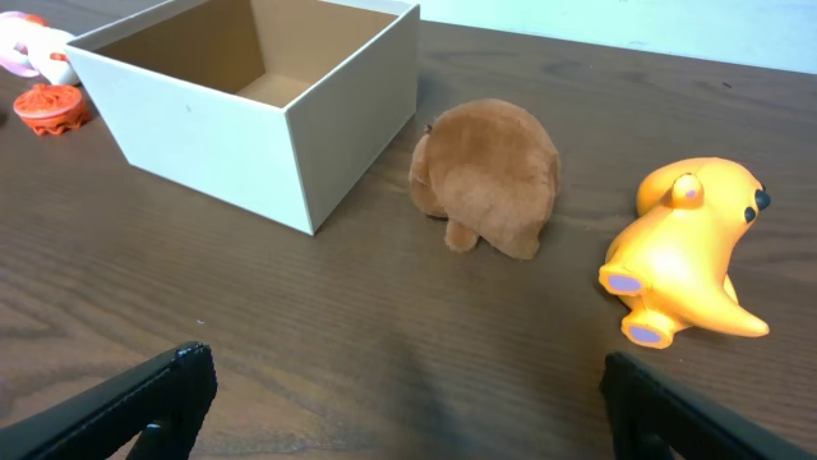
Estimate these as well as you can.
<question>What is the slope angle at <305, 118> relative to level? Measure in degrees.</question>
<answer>89</answer>
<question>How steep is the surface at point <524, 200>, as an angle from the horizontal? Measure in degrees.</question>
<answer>70</answer>
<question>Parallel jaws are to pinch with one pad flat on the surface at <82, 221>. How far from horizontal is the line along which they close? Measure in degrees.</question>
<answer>90</answer>
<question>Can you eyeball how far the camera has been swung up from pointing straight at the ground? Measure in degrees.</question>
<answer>43</answer>
